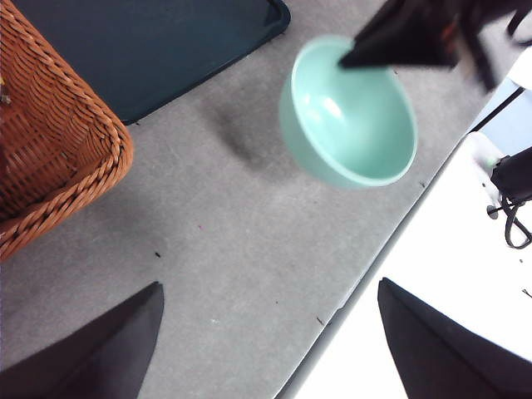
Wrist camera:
To get the bowl near (348, 112) more centred, should the arm rotate the camera a bit right? yes
Could the gripper sweep through the whole left half of the photo and hit the part of the basket near (51, 141)? yes
If a pan meant to centre the bowl near (348, 112) went the right way but far too far, which edge of the view would the bowl near (348, 112) drift toward, right or left? left
